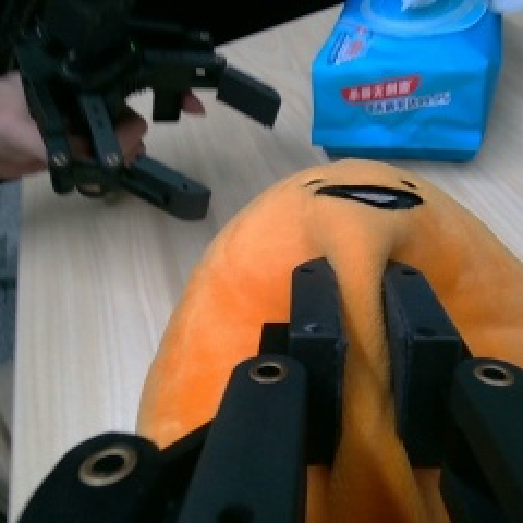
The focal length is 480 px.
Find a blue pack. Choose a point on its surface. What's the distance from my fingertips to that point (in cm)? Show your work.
Where the fingertips would meet: pixel (344, 289), depth: about 11.2 cm
Blue pack: pixel (404, 70), depth: about 28.6 cm
Forward = object depth - fingertip depth = 28.6 - 11.2 = 17.4 cm
Right of the fingertips: about 5.0 cm
Down from the fingertips: about -12.2 cm
Distance = sqrt(forward^2 + right^2 + down^2) = sqrt(17.4^2 + 5.0^2 + (-12.2)^2) = 21.8 cm
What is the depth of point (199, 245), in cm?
30.9
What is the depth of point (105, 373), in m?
0.259
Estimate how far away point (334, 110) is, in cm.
30.9
